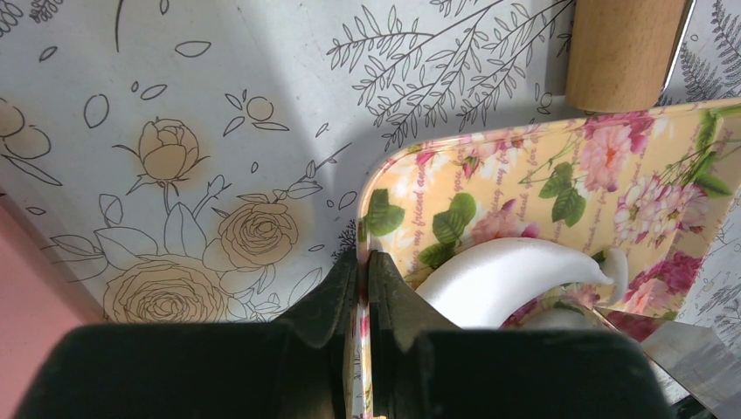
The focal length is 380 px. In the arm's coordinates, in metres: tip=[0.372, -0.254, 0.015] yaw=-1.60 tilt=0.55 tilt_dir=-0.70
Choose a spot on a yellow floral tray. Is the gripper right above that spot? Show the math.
Yellow floral tray: at (595, 183)
Spot straight below the gripper: (364, 257)
Offset right in the image ≈ 0.115 m
Offset up in the image ≈ 0.018 m
Image right, in the arm's axes = (cos(yaw), sin(yaw)) = (cos(-1.60), sin(-1.60)) = (-0.029, -1.000)
Image up, in the arm's axes = (-sin(yaw), cos(yaw)) = (1.000, -0.029)
Move = offset right · image right + offset up · image up = 0.115 · (-0.029, -1.000) + 0.018 · (1.000, -0.029) = (0.015, -0.116) m
Target = tip + move = (0.372, -0.254) + (0.015, -0.116) = (0.387, -0.370) m
Distance to move = √(0.015² + (-0.116)²) = 0.117 m
Lined up (within 0.02 m)? 0.117 ≥ 0.02, so no
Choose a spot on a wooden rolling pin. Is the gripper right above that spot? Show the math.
Wooden rolling pin: at (628, 30)
Spot straight below the gripper: (364, 257)
Offset right in the image ≈ 0.080 m
Offset up in the image ≈ 0.083 m
Image right, in the arm's axes = (cos(yaw), sin(yaw)) = (cos(-1.60), sin(-1.60)) = (-0.029, -1.000)
Image up, in the arm's axes = (-sin(yaw), cos(yaw)) = (1.000, -0.029)
Move = offset right · image right + offset up · image up = 0.080 · (-0.029, -1.000) + 0.083 · (1.000, -0.029) = (0.081, -0.082) m
Target = tip + move = (0.372, -0.254) + (0.081, -0.082) = (0.453, -0.336) m
Distance to move = √(0.081² + (-0.082)²) = 0.115 m
Lined up (within 0.02 m)? 0.115 ≥ 0.02, so no
